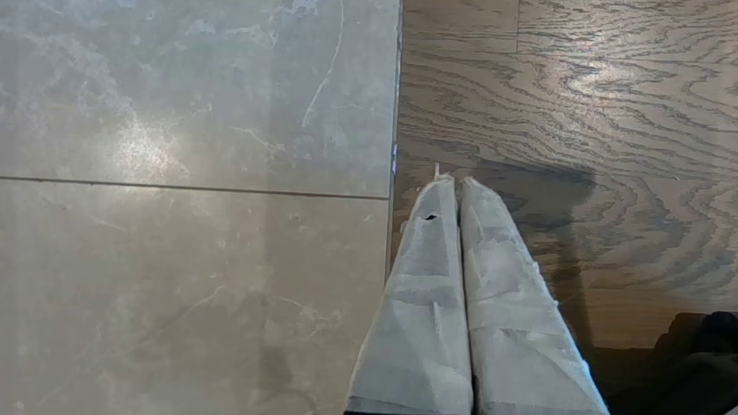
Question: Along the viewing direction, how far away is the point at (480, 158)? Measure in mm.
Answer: 568 millimeters

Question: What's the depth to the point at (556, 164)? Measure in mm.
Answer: 559 millimeters

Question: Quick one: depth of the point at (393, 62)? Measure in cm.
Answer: 57.4 centimeters

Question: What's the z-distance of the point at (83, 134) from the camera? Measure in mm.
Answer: 617 millimeters

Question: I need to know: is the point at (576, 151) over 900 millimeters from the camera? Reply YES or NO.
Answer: NO

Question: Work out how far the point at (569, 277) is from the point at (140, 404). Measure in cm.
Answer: 53.0 centimeters

